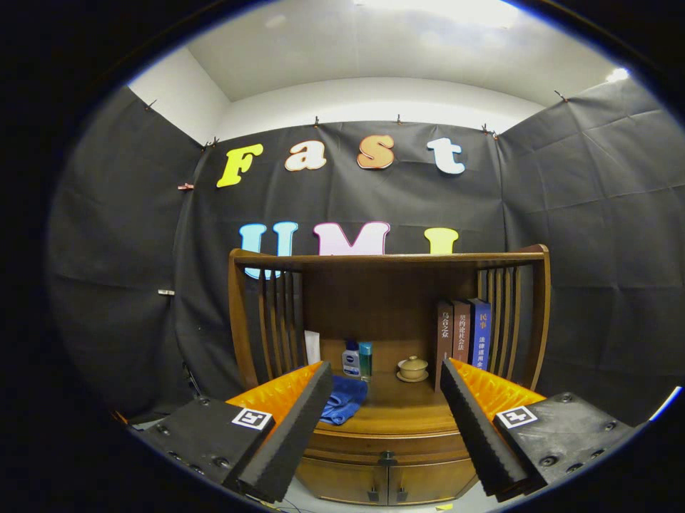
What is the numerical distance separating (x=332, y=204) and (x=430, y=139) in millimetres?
740

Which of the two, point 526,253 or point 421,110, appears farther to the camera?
point 421,110

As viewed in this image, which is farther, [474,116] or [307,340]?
[474,116]

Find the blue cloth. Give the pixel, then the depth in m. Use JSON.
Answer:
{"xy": [347, 399], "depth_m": 0.397}

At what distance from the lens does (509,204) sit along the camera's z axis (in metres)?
0.980

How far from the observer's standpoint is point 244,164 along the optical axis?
48.47 inches

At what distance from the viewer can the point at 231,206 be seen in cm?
118.4

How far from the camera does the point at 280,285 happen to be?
0.580 m

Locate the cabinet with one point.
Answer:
[386, 442]

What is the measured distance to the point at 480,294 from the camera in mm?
578

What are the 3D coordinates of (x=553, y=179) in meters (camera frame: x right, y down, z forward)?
(0.925, -0.436, 0.677)

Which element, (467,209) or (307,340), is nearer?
(307,340)

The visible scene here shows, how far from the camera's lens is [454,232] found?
1016 mm

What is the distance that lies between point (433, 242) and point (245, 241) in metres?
0.935

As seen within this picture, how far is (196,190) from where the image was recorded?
1.221m

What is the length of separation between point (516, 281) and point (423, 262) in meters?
0.243

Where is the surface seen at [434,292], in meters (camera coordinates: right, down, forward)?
(0.268, 0.121, 0.637)

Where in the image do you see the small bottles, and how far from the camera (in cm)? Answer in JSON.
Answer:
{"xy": [356, 358], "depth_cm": 59.5}

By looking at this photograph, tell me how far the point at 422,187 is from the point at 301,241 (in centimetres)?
67.2

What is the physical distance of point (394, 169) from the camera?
1122mm
